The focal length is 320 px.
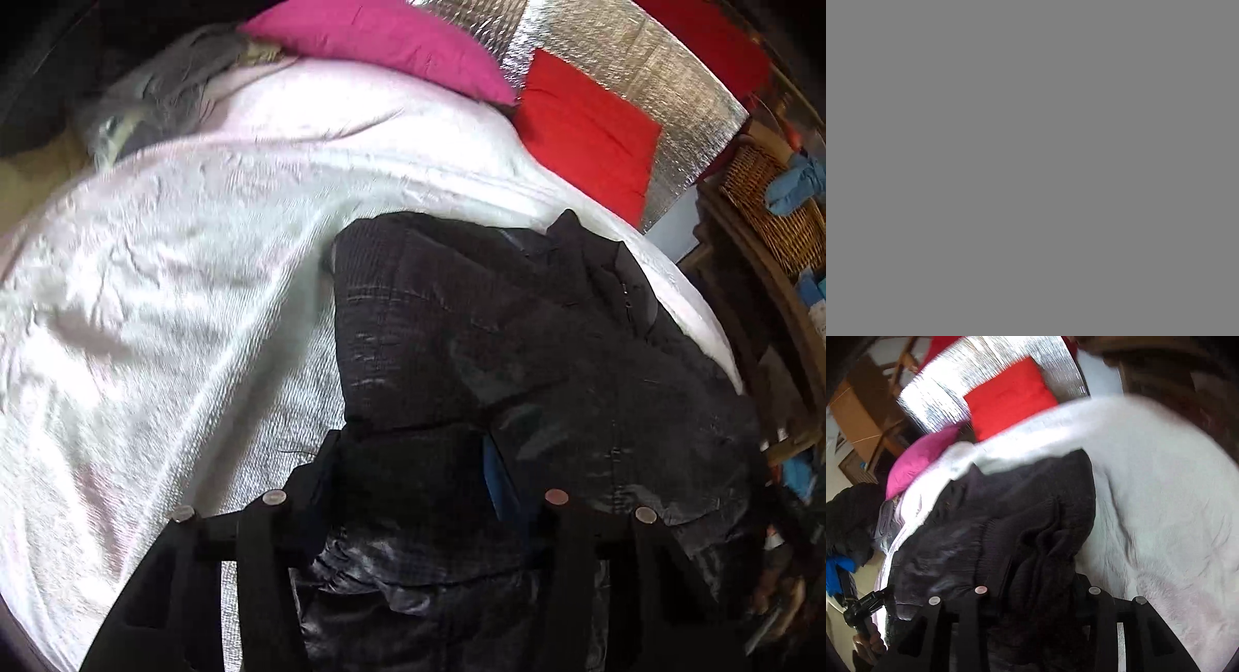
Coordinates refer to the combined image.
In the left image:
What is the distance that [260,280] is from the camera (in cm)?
18.0

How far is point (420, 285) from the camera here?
0.177 metres

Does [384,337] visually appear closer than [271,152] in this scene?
Yes

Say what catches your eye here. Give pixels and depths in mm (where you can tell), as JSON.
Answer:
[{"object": "wicker basket", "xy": [758, 208]}, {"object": "black jacket", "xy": [515, 362], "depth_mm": 172}, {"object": "pink pillow", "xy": [377, 42]}, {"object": "white bedspread", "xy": [154, 310], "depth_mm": 151}, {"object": "silver foil sheet", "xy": [646, 77]}, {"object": "red pillow", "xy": [583, 130], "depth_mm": 538}]

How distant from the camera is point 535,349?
0.594ft

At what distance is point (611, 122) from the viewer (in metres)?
0.524

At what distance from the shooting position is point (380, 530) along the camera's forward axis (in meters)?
0.108

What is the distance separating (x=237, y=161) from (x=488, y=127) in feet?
1.228

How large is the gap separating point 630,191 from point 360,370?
2.722 ft

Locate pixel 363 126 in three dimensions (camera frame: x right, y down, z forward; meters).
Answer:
(-0.067, -0.323, 0.360)

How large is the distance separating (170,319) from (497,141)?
49.4 centimetres

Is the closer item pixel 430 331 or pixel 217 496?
pixel 217 496

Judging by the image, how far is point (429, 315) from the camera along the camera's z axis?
0.168 m

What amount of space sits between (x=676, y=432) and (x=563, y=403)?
0.120 metres

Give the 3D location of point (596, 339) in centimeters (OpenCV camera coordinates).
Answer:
(13.8, -1.2, 20.7)

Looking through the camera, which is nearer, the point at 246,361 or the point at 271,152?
the point at 246,361

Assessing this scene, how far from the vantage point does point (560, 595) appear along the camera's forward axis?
0.142 feet

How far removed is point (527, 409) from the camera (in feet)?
0.527
